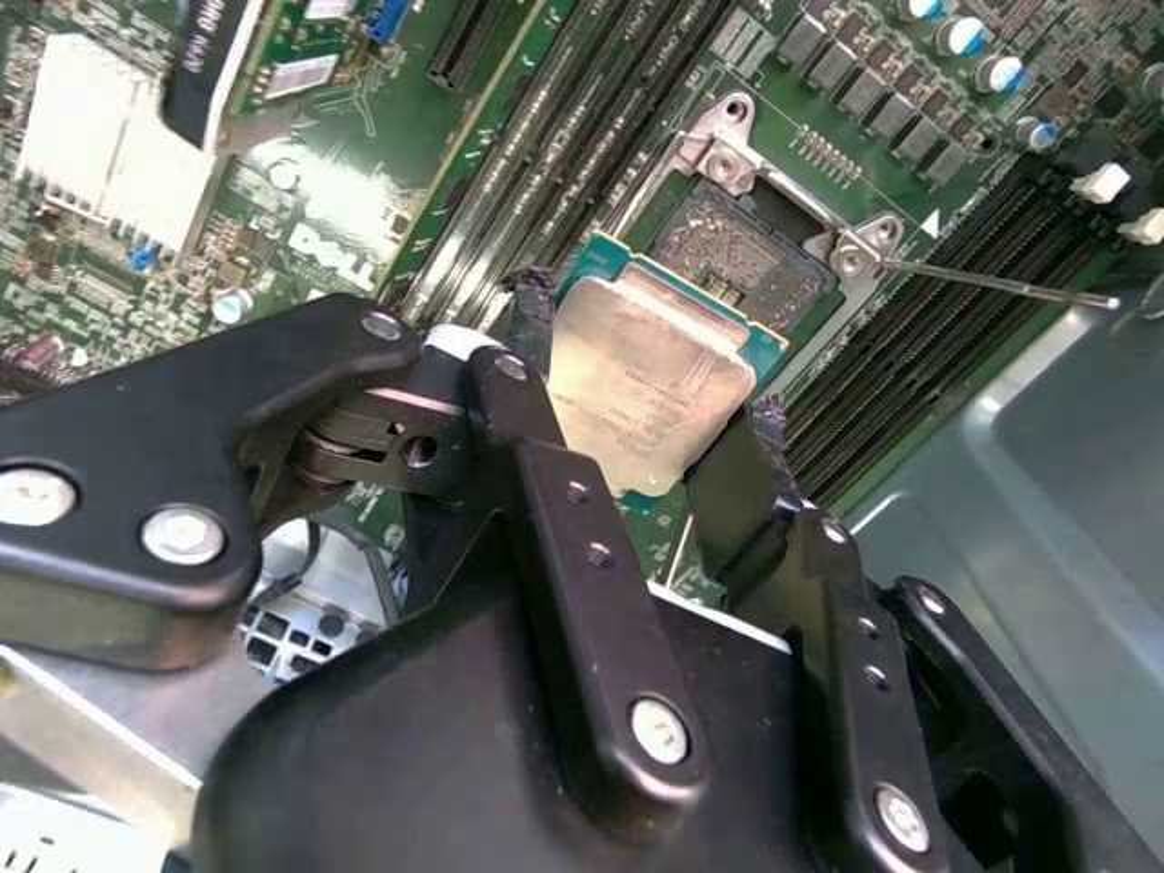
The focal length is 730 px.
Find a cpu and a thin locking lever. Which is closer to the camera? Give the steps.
Cpu: at (652, 379), depth ≈ 14.3 cm
Thin locking lever: at (999, 284), depth ≈ 20.6 cm
Comparison: 14.3 < 20.6
Closer: cpu
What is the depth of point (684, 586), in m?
0.277
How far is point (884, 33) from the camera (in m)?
0.179
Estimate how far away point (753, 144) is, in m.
0.193
